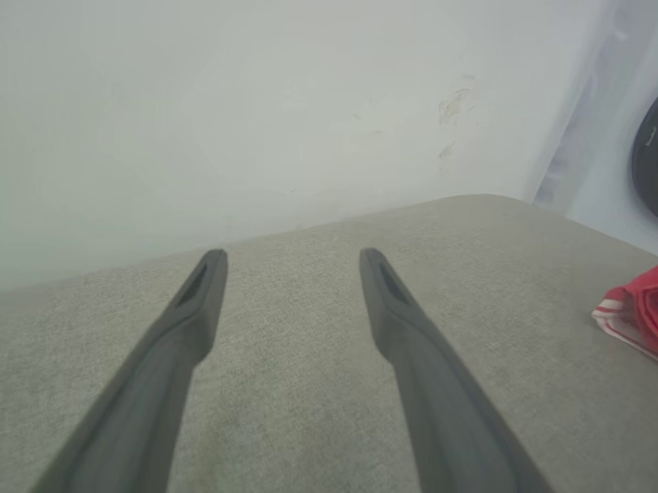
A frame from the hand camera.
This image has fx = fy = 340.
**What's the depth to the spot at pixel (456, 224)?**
The depth is 0.431 m.

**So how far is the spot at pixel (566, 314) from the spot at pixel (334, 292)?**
About 0.196 m apart.

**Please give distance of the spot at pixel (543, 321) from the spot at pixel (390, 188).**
Approximately 0.417 m.

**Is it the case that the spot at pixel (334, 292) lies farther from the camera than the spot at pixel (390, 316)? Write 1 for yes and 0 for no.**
1

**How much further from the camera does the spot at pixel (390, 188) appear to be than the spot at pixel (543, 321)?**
Around 0.376 m, I think.

